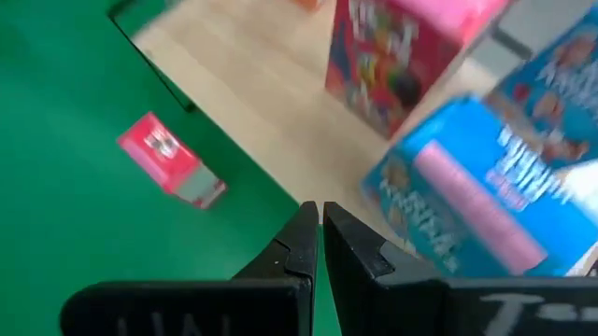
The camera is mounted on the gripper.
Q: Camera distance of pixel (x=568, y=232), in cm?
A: 12.1 centimeters.
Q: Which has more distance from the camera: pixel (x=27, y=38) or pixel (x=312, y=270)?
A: Pixel (x=27, y=38).
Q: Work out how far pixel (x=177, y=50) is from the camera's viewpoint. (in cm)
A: 27.1 centimeters.
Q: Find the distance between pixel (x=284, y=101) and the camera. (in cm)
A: 25.6 centimeters.
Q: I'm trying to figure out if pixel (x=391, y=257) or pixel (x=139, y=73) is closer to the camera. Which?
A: Pixel (x=391, y=257).
